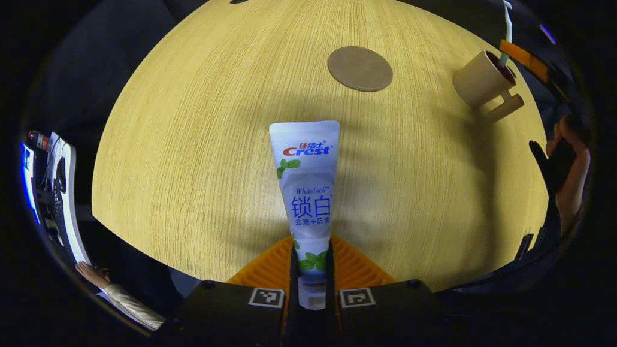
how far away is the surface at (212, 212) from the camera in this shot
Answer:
Approximately 172 mm.
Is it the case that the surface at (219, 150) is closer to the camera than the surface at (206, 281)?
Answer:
No.
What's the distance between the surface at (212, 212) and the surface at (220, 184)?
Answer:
Approximately 33 mm.
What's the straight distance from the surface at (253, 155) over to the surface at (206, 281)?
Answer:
Approximately 136 mm.
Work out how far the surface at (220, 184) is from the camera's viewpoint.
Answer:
Approximately 176 mm.
